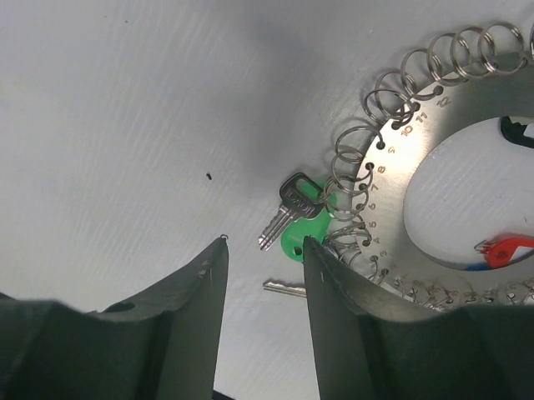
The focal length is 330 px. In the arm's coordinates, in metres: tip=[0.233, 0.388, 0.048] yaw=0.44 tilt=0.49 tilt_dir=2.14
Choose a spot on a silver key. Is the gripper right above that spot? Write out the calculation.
Silver key: pixel (297, 206)
Going straight down, the gripper lands at: (269, 213)
Error right in the image ≈ 0.015 m
Error up in the image ≈ 0.005 m
Image right, in the arm's axes = (cos(yaw), sin(yaw)) = (cos(0.44), sin(0.44)) = (0.905, 0.426)
Image up, in the arm's axes = (-sin(yaw), cos(yaw)) = (-0.426, 0.905)
Move = error right * image right + error up * image up = 0.015 * (0.905, 0.426) + 0.005 * (-0.426, 0.905) = (0.011, 0.011) m
Target = tip + move = (0.233, 0.388) + (0.011, 0.011) = (0.244, 0.399) m
Length of the move = sqrt(0.011^2 + 0.011^2) = 0.016 m
Lined up (within 0.02 m)? 0.016 < 0.02, so yes
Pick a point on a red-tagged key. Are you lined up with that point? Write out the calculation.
Red-tagged key: pixel (499, 250)
Going straight down, the gripper lands at: (269, 213)
Error right in the image ≈ 0.128 m
Error up in the image ≈ -0.020 m
Image right, in the arm's axes = (cos(yaw), sin(yaw)) = (cos(0.44), sin(0.44)) = (0.905, 0.426)
Image up, in the arm's axes = (-sin(yaw), cos(yaw)) = (-0.426, 0.905)
Move = error right * image right + error up * image up = 0.128 * (0.905, 0.426) + (-0.020) * (-0.426, 0.905) = (0.124, 0.036) m
Target = tip + move = (0.233, 0.388) + (0.124, 0.036) = (0.357, 0.424) m
Length of the move = sqrt(0.124^2 + 0.036^2) = 0.129 m
Lined up (within 0.02 m)? 0.129 >= 0.02, so no
